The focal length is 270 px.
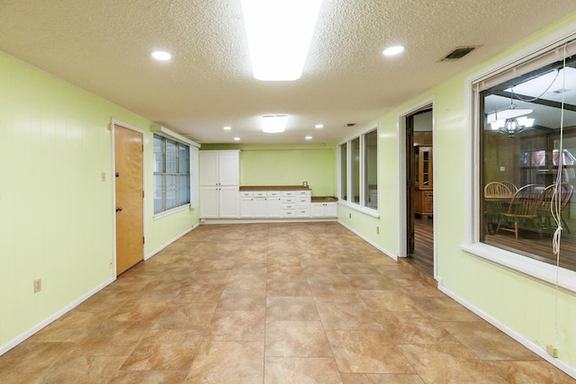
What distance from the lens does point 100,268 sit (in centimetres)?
304

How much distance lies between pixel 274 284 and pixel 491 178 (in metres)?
2.41

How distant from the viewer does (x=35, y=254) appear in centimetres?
219

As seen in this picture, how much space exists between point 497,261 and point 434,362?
97cm

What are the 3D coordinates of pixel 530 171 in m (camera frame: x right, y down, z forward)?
(1.87, -0.16, 2.07)

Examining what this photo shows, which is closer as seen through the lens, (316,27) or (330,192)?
(316,27)

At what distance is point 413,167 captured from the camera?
3881mm

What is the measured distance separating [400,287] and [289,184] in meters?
5.10

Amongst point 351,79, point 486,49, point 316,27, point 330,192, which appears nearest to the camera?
point 316,27

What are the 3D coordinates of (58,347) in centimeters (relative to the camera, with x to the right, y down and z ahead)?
(-169, 114, 197)

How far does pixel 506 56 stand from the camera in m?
2.05

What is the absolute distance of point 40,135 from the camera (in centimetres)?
225

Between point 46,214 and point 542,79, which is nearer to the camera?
point 542,79

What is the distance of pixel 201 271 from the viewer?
3.57m

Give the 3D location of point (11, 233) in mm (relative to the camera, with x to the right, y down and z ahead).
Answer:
(-2055, 307, 1991)

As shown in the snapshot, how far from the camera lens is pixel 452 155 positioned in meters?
2.69

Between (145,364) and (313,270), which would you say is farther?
(313,270)

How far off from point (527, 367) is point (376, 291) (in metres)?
1.31

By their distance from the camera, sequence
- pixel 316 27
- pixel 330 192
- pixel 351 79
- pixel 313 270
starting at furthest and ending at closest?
pixel 330 192 → pixel 313 270 → pixel 351 79 → pixel 316 27

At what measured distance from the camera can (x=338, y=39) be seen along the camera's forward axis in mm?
1854

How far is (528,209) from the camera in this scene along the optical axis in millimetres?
2264

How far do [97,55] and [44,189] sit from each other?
48.0 inches

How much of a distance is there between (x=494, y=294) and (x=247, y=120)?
3.81 meters
